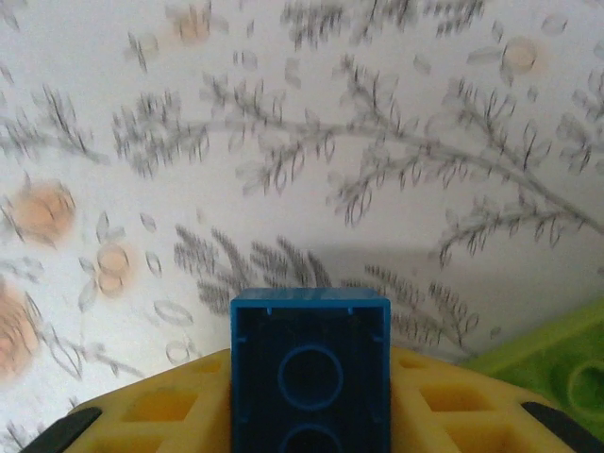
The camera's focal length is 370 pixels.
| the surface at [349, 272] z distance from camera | 10.2 centimeters |
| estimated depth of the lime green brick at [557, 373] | 8.9 centimeters |
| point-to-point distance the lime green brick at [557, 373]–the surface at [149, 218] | 11.4 centimeters |
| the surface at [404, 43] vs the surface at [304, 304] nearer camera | The surface at [304, 304] |
